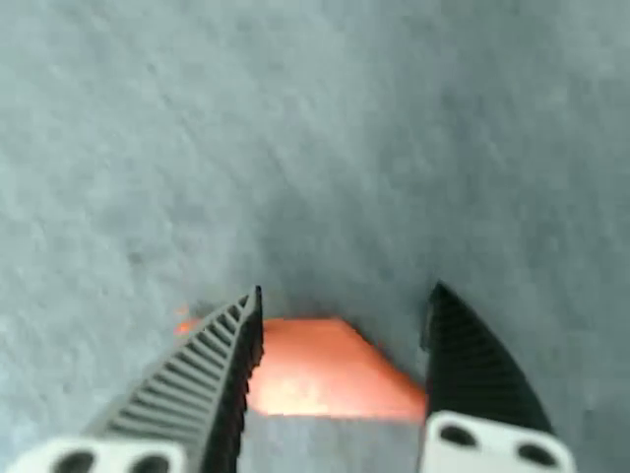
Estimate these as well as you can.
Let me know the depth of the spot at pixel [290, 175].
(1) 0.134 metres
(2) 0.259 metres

(1)

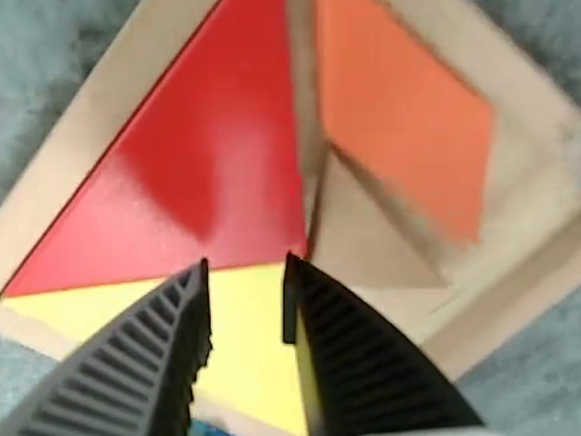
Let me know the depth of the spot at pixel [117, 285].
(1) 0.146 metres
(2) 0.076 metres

(1)

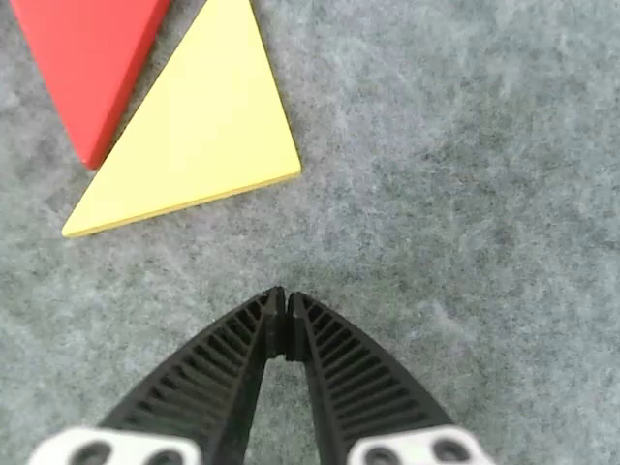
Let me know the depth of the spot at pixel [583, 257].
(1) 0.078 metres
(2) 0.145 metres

(2)

